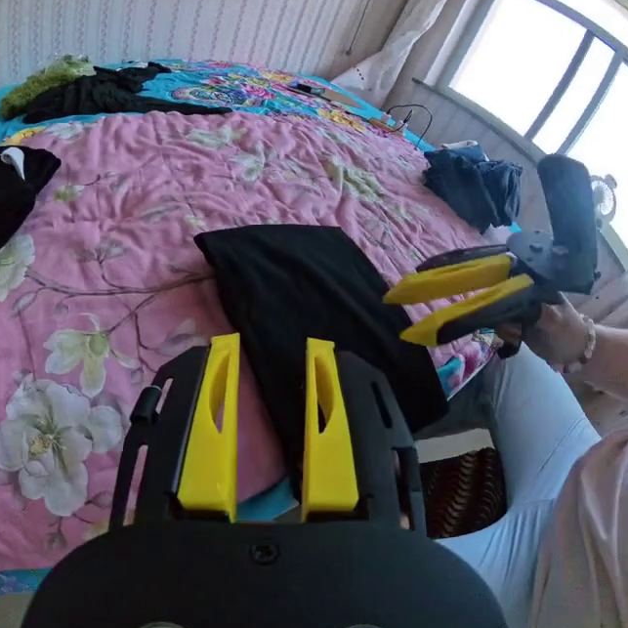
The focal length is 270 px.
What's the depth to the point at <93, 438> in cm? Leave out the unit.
22.5
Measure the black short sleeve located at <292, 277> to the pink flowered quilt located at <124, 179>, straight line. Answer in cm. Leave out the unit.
45.2
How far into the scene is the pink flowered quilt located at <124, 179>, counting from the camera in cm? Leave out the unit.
48.1
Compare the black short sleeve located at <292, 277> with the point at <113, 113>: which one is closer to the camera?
black short sleeve located at <292, 277>
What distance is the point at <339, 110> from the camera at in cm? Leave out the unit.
151.1
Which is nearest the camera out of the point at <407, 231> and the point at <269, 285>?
point at <269, 285>
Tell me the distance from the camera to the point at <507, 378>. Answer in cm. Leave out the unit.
70.9
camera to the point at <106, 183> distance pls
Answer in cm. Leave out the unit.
45.6
